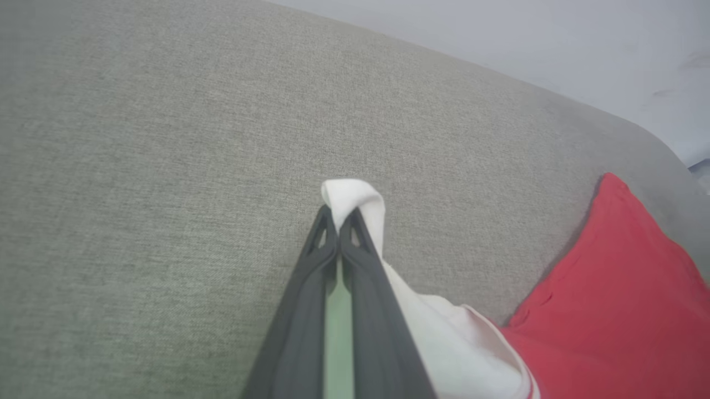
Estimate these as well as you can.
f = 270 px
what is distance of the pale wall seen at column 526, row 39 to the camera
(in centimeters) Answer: 51.1
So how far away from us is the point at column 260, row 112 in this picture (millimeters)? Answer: 200
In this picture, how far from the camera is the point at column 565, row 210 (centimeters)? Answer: 24.0
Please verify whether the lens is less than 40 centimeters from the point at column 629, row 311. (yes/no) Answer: yes
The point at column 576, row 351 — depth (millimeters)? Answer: 174
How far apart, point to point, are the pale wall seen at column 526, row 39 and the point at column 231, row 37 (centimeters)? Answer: 54.1
